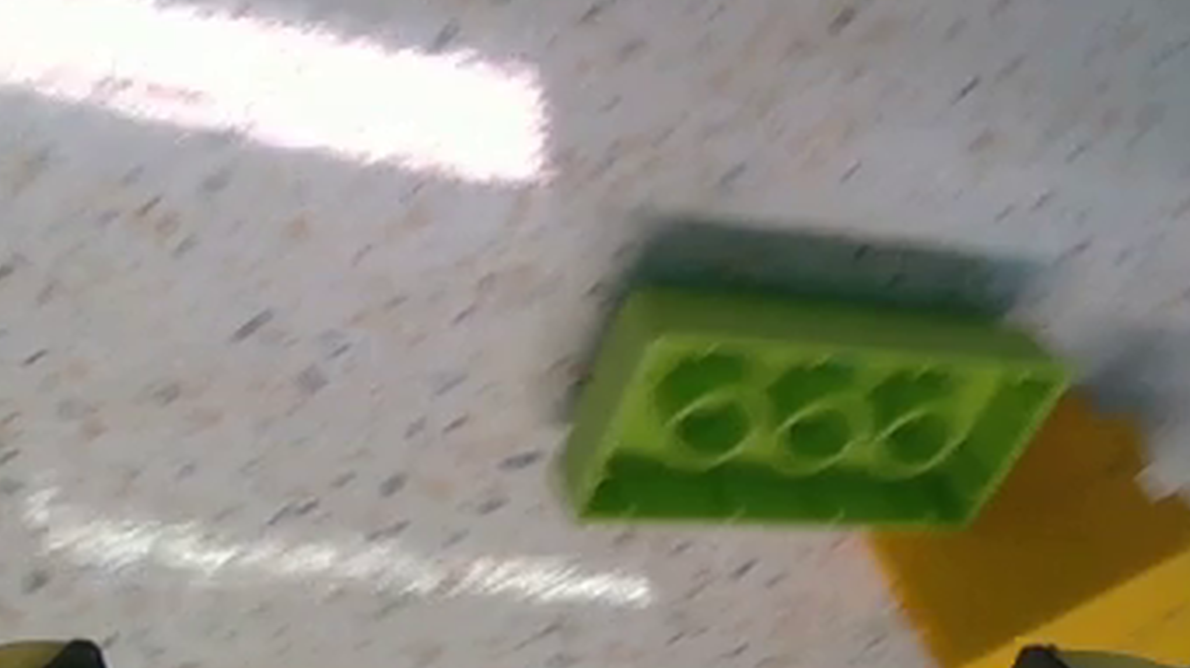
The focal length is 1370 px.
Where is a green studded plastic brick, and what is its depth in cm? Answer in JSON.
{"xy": [729, 407], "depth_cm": 17.7}
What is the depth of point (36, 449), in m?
0.161
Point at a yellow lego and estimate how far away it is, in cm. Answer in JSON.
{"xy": [1079, 564], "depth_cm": 18.8}
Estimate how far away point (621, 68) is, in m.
0.151
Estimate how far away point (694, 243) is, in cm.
16.9
